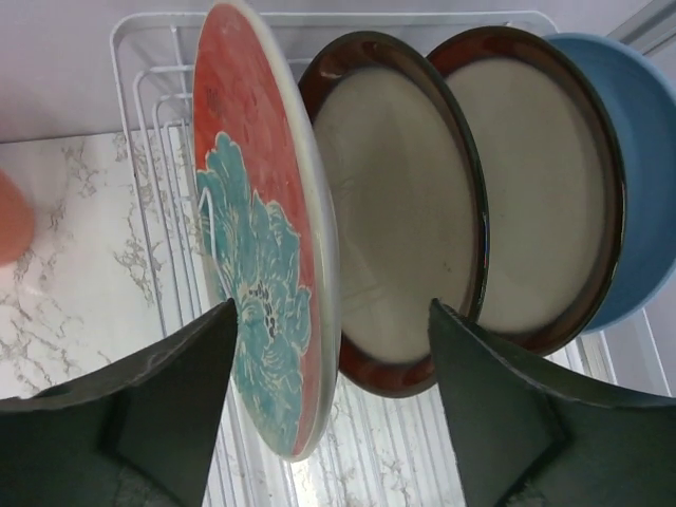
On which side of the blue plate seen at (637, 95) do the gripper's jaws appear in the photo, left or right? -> left
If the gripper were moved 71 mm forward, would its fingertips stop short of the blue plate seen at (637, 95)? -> yes
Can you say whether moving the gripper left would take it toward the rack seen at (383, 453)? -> no
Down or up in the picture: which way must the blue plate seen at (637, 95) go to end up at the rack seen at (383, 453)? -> down
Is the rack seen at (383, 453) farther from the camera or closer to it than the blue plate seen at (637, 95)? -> farther
